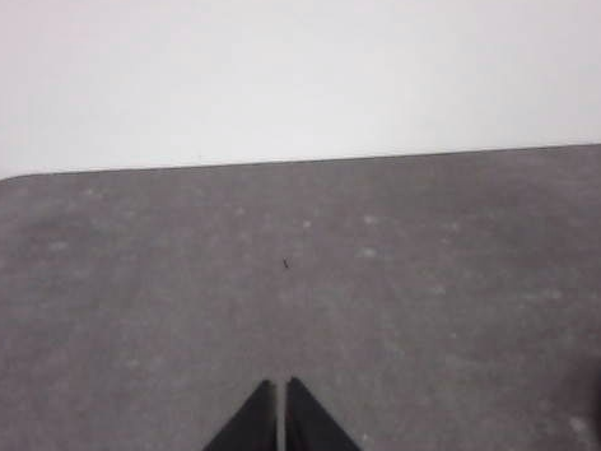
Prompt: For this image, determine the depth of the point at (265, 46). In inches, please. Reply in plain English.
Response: Along the camera's viewing axis, the point at (265, 46) is 26.9 inches out.

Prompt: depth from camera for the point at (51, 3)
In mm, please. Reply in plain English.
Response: Seen from the camera, the point at (51, 3) lies at a depth of 640 millimetres.

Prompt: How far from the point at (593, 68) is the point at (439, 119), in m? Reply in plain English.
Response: The segment joining the point at (439, 119) and the point at (593, 68) has a length of 0.197 metres.

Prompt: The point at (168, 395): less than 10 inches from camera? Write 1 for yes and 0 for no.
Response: 0

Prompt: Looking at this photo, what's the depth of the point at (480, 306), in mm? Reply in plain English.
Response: The depth of the point at (480, 306) is 437 millimetres.

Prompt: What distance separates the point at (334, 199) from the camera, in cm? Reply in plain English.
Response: The distance between the lens and the point at (334, 199) is 63.1 centimetres.

